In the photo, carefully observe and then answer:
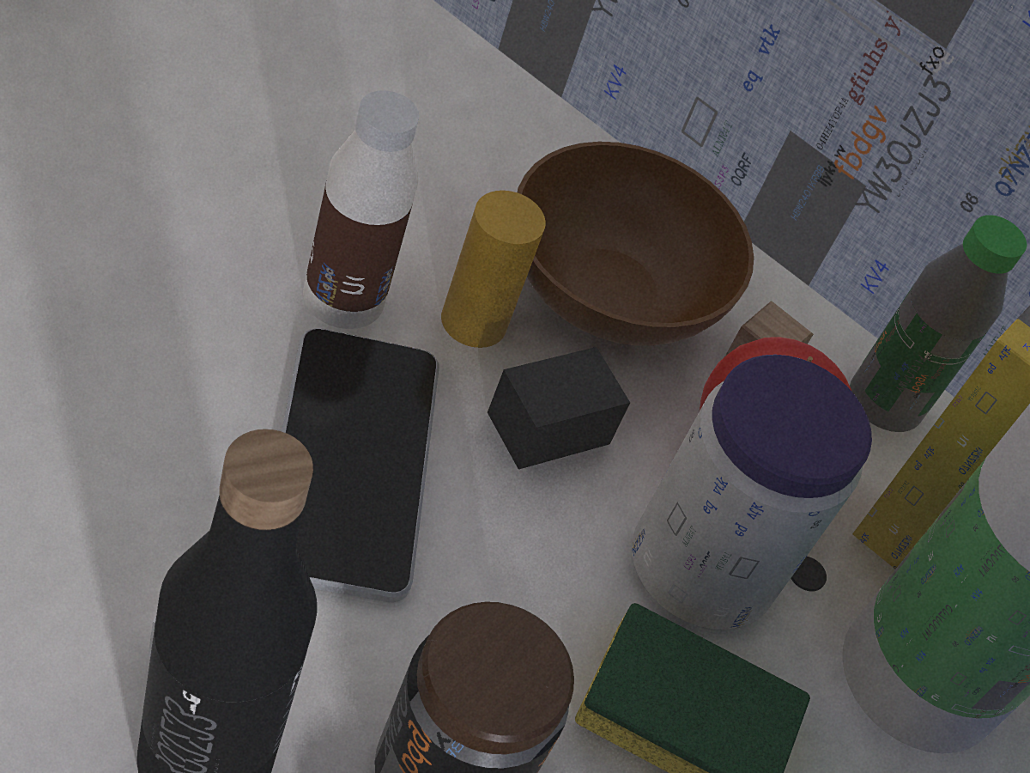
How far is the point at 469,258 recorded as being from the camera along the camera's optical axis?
86.2cm

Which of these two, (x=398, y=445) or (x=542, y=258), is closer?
(x=398, y=445)

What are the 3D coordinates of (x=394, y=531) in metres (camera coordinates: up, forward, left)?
(-0.073, 0.808, 0.061)

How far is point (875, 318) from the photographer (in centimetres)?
133.3

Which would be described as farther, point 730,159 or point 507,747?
point 730,159

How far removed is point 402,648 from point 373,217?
0.715 ft

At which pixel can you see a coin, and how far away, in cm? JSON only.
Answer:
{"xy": [809, 575], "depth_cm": 86.2}

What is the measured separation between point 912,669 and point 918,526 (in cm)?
9.9

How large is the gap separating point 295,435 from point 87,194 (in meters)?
0.199

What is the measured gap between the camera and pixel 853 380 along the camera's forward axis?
953 mm

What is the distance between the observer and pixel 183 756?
65.6 centimetres

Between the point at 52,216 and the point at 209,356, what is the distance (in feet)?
0.413

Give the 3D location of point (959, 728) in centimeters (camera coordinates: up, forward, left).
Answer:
(-16.9, 79.4, -21.9)

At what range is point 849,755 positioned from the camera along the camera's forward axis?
802mm

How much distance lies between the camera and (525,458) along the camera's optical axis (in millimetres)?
854

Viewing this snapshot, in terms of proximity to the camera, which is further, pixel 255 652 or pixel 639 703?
pixel 639 703

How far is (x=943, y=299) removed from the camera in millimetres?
867

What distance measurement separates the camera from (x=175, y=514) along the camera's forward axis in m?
0.793

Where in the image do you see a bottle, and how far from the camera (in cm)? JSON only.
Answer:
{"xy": [938, 325], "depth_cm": 87.5}
